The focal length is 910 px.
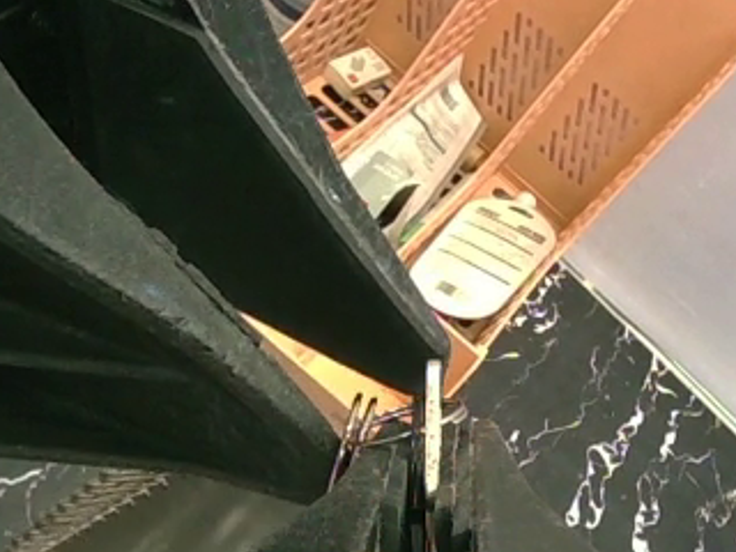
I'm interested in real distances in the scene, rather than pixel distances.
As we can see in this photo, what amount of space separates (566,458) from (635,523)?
7.1cm

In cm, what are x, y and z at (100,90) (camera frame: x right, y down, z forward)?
(-4.3, -3.0, 15.5)

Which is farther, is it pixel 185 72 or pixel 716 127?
pixel 716 127

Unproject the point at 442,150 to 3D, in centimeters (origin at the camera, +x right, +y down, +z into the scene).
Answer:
(6.1, -10.0, 73.0)

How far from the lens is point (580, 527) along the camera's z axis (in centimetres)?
62.1

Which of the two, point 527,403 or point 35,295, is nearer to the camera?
point 35,295

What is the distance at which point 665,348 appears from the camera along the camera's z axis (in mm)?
765

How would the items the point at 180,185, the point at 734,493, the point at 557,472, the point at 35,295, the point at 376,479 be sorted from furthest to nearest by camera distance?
1. the point at 734,493
2. the point at 557,472
3. the point at 180,185
4. the point at 35,295
5. the point at 376,479

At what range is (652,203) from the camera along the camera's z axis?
2.413 ft

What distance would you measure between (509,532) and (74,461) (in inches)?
3.44

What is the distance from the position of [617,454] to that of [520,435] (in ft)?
0.29

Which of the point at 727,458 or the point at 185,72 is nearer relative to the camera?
the point at 185,72

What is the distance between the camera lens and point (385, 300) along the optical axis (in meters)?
0.16

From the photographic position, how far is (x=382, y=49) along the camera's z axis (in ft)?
2.57

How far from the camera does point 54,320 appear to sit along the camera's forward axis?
0.14m

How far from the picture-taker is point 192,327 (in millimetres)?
128

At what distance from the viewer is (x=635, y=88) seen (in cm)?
67.6

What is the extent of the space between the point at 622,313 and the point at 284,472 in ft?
2.19

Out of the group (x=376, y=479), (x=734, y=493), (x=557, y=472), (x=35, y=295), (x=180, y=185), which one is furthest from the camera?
(x=734, y=493)

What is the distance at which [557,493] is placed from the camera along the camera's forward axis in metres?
0.63

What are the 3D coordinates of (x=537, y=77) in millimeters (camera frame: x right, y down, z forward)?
(135, -158, 720)

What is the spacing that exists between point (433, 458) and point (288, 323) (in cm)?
5.9

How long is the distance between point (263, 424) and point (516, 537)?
5.7 centimetres
